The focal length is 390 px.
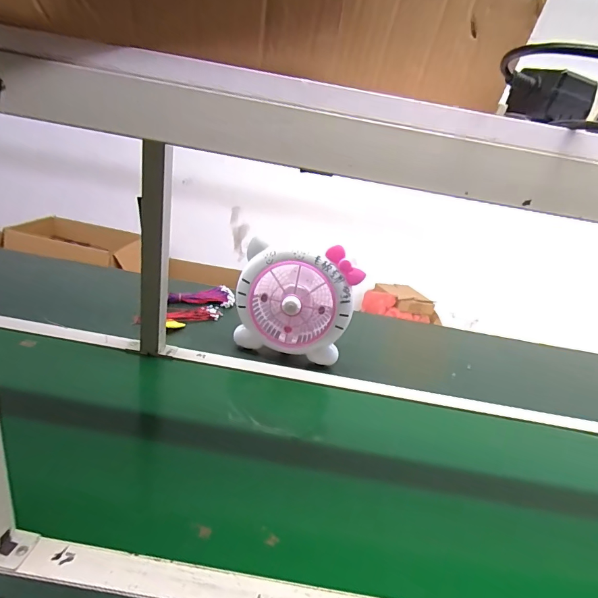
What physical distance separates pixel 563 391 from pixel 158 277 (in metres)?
0.96

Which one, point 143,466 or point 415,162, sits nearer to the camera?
point 415,162

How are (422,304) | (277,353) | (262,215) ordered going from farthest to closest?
(262,215)
(422,304)
(277,353)

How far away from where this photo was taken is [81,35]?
0.847 feet

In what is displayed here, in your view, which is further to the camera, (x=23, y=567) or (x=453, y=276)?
(x=453, y=276)

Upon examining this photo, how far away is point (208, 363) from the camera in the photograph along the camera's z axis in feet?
2.77

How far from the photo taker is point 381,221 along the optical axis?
8.205ft

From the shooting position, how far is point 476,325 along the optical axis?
253.5 centimetres

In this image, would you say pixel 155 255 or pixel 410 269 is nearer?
pixel 155 255

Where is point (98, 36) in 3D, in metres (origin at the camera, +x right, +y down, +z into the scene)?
(-0.133, -0.174, 0.260)

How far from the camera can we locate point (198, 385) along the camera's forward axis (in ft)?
2.98

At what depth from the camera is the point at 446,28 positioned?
26.9 centimetres

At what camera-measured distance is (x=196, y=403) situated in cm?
91.8

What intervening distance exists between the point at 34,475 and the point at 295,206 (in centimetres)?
188.6

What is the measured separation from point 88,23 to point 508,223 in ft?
8.96

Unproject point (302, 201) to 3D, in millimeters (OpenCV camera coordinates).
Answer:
(22, -582, 2344)

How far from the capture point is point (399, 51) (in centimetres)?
27.4

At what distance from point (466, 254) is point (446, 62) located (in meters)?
2.50

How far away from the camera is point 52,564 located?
0.43m

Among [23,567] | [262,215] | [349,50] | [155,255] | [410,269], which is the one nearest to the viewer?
[349,50]

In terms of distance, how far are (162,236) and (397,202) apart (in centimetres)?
202.3

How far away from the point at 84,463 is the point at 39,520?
125 millimetres

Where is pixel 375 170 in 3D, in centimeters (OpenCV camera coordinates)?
(5.4, -9.1, 27.7)
